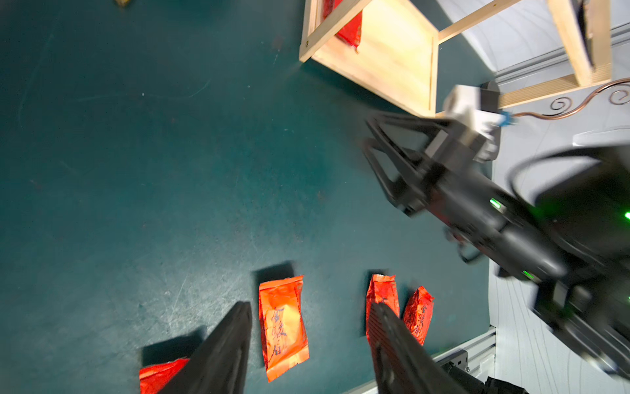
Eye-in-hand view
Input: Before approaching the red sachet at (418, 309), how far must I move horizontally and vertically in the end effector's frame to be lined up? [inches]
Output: It's 7.3 in to the right and 10.2 in down in the gripper's frame.
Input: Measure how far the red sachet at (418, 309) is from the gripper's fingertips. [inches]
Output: Something like 14.6 in.
